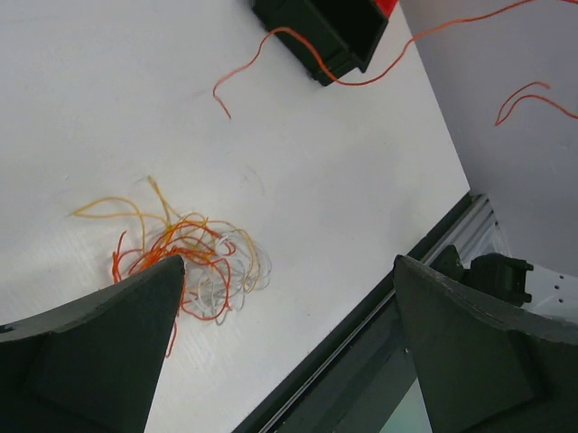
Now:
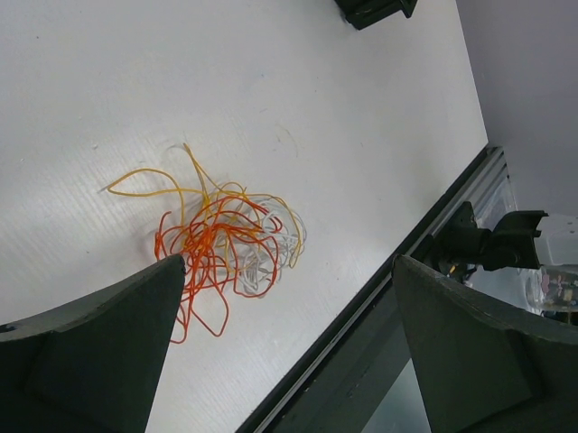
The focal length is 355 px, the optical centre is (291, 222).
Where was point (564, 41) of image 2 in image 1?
[524, 95]
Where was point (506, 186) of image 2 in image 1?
[495, 232]
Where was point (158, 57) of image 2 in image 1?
[131, 105]
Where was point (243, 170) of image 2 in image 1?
[208, 204]
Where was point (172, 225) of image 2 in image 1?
[133, 248]
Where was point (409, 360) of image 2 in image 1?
[395, 409]
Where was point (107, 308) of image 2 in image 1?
on the gripper
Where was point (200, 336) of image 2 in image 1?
hidden
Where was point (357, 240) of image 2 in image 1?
[329, 277]
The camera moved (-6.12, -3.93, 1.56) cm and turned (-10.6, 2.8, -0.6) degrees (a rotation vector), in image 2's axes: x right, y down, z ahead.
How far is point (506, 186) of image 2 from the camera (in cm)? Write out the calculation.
Match in image 1: (495, 232)
Lens distortion: small
With the camera's turn undone = (495, 232) rotated by (10.6, -2.8, 0.6) degrees = (475, 168)
Shift in x = 475 - 506 = -31 px
Pixels from centre = 475 - 291 = 184 px
Depth = (focal length × move right - pixels from centre × move ahead) / shift = (355 × (-6.12) - 184 × 1.56) / (-31) = (-2172.6 - 287.04) / (-31) = -2459.64 / (-31) = 79.3 cm
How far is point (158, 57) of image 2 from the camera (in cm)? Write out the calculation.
Match in image 1: (131, 105)
Lens distortion: small
With the camera's turn undone = (131, 105) rotated by (10.6, -2.8, 0.6) degrees = (96, 20)
Shift in x = 96 - 158 = -62 px
Pixels from centre = 96 - 291 = -195 px
Depth = (focal length × move right - pixels from centre × move ahead) / shift = (355 × (-6.12) - (-195) × 1.56) / (-62) = (-2172.6 - (-304.2)) / (-62) = -1868.4 / (-62) = 30.1 cm
